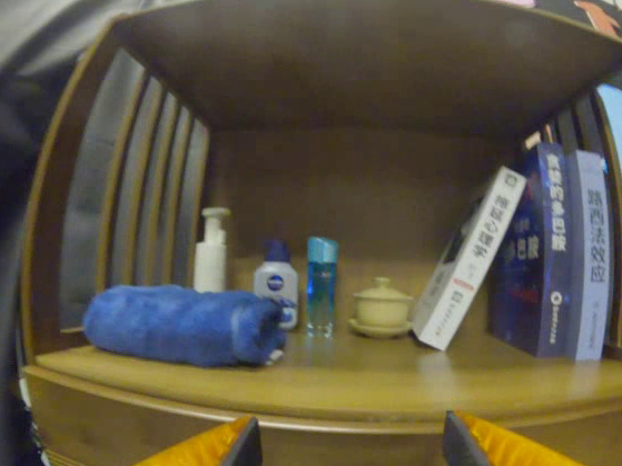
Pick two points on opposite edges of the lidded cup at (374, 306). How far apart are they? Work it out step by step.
Physical size ≈ 7.2 cm
Endpoints: (352, 306), (410, 308)
Size in pixels = sqrt((410 - 352)^2 + (308 - 306)^2) = 58 px
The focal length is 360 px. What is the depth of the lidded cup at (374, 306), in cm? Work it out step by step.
Depth = focal length * physical size / size in pixels = 360 * 7.2 / 58 = 44.7 cm
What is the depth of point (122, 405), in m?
0.18
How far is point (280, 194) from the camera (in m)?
0.55
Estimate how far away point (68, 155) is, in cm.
21.7
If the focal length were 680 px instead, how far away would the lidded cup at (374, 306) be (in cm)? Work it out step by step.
Depth = focal length * physical size / size in pixels = 680 * 7.2 / 58 = 84.4 cm
